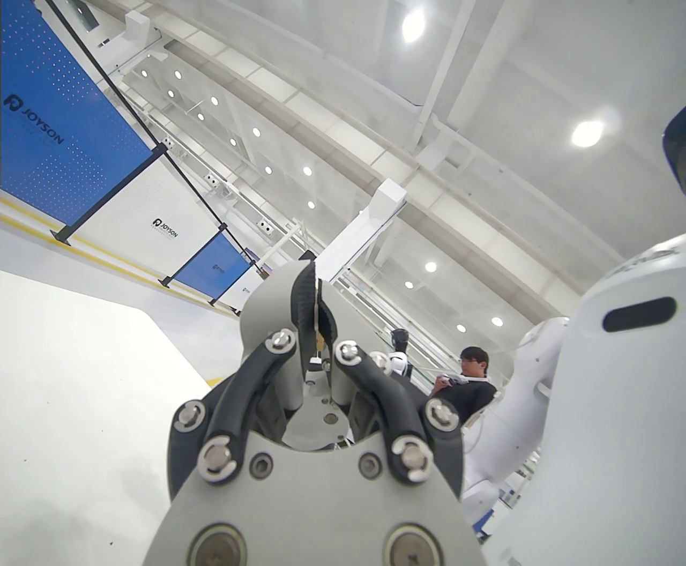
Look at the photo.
[INFO] farther from lens, pixel 68,195 or pixel 92,458: pixel 68,195
[INFO] sensor-to-pixel 59,423 distance (centimetres): 27
[INFO] pixel 102,292 depth (centimetres): 188
[INFO] pixel 90,127 range from camera (centimetres): 163
[INFO] spatial distance pixel 116,463 to pixel 92,458 (centimetres): 3
[INFO] which farther pixel 179,306 vs pixel 116,463: pixel 179,306
